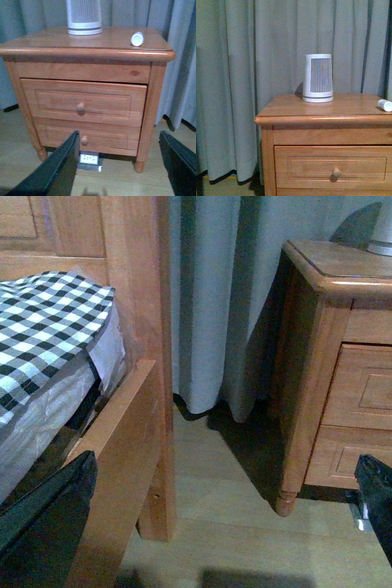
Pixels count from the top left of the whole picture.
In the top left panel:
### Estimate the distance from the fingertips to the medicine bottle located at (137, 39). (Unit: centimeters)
37.0

